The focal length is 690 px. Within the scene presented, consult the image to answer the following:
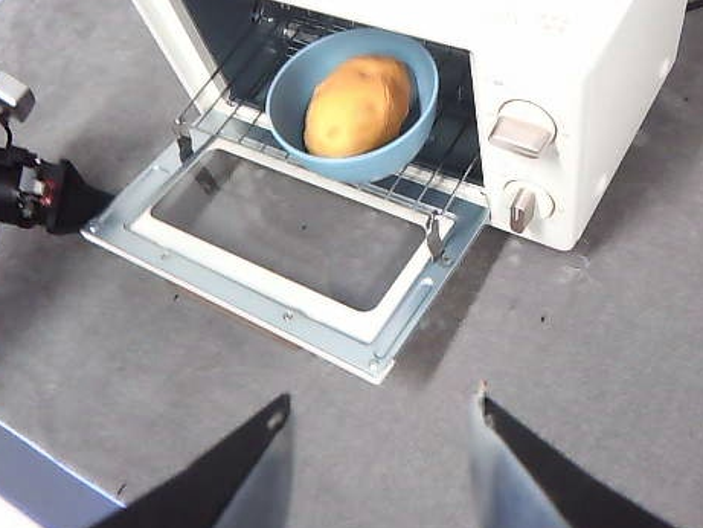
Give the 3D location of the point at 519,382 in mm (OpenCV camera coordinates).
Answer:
(119, 84, 481)

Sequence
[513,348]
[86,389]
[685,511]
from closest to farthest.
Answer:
[685,511] < [513,348] < [86,389]

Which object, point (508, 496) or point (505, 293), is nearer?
point (508, 496)

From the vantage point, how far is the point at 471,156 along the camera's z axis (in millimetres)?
544

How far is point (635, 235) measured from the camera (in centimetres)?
52.0

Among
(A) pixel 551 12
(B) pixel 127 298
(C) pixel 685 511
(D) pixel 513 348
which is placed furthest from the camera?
(B) pixel 127 298

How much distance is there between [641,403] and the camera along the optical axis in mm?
453

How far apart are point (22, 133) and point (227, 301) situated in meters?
0.39

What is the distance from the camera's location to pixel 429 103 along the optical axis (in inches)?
17.16

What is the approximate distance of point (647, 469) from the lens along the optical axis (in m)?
0.43

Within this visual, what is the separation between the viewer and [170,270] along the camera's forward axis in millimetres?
532

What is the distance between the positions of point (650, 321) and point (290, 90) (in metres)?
0.30

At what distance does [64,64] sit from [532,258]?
0.57 metres

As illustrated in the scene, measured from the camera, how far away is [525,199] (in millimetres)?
449

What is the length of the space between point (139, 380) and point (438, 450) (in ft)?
0.81

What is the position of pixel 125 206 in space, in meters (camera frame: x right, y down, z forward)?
(-0.189, -0.048, 0.589)

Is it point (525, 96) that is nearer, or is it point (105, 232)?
point (525, 96)

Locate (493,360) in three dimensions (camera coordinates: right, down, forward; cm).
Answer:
(10.3, 7.0, 49.4)

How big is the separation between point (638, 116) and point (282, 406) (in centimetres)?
47.0

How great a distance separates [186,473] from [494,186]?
0.41 m

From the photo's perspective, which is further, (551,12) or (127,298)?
(127,298)

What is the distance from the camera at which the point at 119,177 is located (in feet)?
2.23

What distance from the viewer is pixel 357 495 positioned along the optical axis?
1.529 feet
